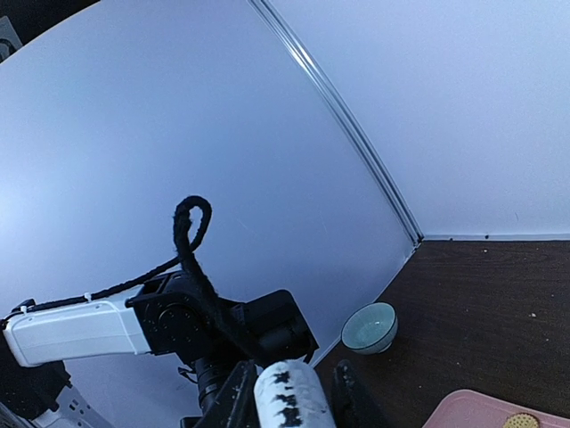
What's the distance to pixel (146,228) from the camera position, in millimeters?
517mm

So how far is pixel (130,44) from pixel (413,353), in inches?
32in

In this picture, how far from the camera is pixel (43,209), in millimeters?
430mm

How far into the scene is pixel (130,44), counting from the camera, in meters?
0.50m

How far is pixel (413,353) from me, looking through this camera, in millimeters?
451mm

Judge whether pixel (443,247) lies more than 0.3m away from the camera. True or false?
true

